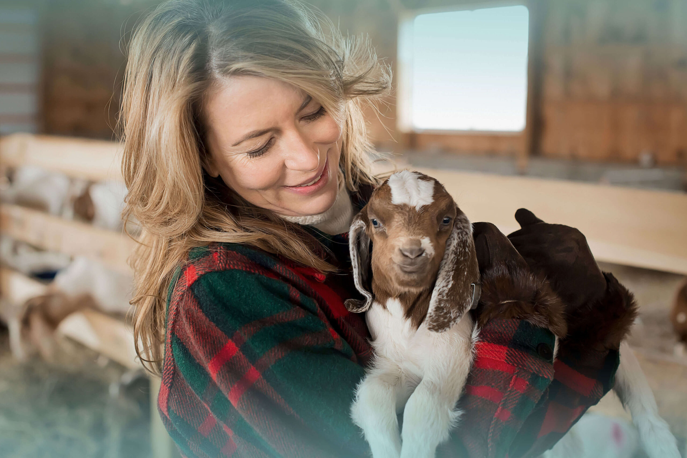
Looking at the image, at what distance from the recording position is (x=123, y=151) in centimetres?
61

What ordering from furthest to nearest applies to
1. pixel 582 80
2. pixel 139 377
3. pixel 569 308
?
pixel 582 80 → pixel 139 377 → pixel 569 308

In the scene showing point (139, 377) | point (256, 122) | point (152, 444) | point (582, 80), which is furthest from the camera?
point (582, 80)

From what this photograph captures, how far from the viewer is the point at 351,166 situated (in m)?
0.72

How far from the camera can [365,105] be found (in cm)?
74

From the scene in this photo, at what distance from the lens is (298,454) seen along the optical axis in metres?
0.50

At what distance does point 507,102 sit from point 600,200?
0.66ft

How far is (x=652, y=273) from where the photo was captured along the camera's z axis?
3.64ft

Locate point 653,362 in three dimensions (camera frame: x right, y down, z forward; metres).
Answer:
(0.62, 0.27, 1.04)

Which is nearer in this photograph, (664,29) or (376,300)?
(376,300)

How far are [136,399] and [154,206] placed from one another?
155cm

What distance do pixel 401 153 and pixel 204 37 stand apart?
19.0 inches

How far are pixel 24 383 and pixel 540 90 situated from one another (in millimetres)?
2508

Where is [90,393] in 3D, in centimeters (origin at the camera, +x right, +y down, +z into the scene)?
(-95, 62, 195)

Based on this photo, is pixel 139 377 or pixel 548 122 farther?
pixel 548 122

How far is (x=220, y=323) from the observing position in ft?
1.78

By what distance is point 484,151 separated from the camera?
357cm

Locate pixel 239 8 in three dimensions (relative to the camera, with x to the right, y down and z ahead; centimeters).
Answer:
(-11, -23, 55)

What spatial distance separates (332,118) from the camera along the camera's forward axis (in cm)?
56

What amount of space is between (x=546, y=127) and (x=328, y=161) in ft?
9.34

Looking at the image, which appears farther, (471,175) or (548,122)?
(548,122)

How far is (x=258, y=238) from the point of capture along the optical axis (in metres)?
0.59

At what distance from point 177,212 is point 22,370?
1.94 metres
